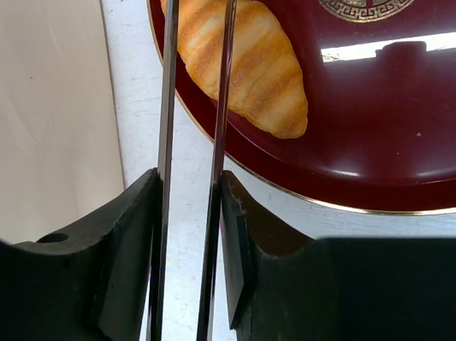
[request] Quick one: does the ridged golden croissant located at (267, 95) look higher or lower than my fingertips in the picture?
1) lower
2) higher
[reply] 2
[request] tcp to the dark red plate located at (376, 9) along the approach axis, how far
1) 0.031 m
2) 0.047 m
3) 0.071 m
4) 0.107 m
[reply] 4
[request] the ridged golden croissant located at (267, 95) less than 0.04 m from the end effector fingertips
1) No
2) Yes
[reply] 1
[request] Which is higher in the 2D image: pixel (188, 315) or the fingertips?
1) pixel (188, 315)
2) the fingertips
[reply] 2
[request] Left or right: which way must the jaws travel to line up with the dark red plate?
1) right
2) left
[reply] 1
